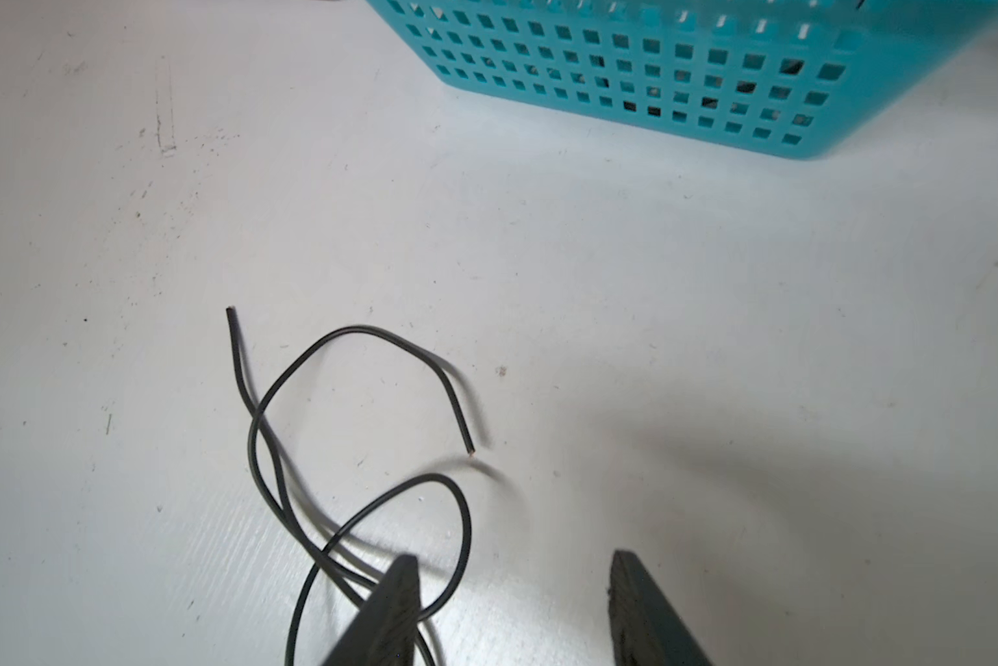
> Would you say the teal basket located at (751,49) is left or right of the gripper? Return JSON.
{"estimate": "right"}
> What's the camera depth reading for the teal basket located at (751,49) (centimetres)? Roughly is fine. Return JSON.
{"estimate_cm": 13}
